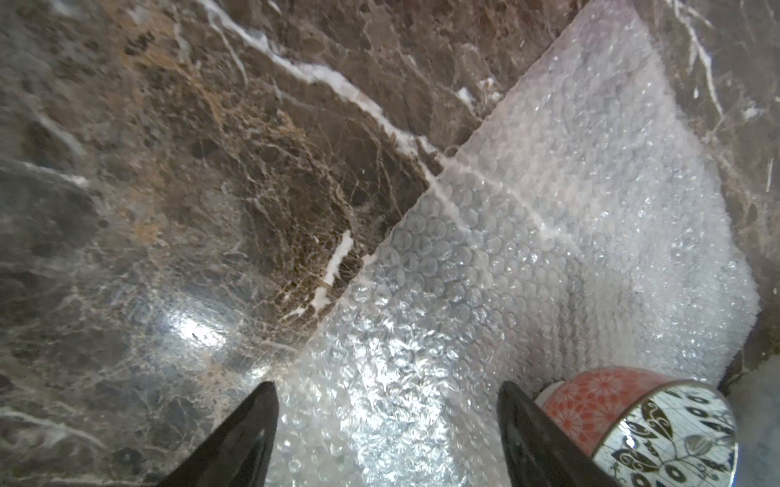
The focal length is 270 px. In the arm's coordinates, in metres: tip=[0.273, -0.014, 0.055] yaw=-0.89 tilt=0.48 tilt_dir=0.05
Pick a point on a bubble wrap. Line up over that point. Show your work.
Bubble wrap: pixel (562, 261)
Where the gripper would land: (359, 341)
Offset right in the picture ≈ 0.130 m
Offset up in the picture ≈ 0.034 m
Picture right, in the arm's axes = (cos(yaw), sin(yaw)) = (cos(-0.89), sin(-0.89)) = (0.629, -0.777)
Picture up, in the arm's axes = (-sin(yaw), cos(yaw)) = (0.777, 0.629)
Move = offset right * picture right + offset up * picture up = 0.130 * (0.629, -0.777) + 0.034 * (0.777, 0.629) = (0.108, -0.080) m
New position = tip + move = (0.273, -0.014) + (0.108, -0.080) = (0.381, -0.094) m
Length of the move = sqrt(0.108^2 + (-0.080)^2) = 0.134 m
Lined up to begin with (within 0.02 m)? 0.134 >= 0.02, so no
